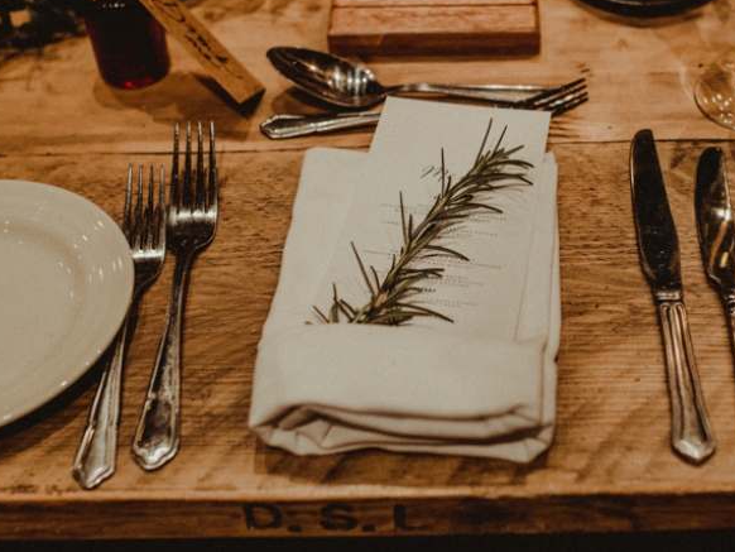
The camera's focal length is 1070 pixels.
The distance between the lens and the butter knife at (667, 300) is 22.4 inches.
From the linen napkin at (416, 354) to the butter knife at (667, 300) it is 5.7 inches.
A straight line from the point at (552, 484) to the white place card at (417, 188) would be 7.7 inches long.
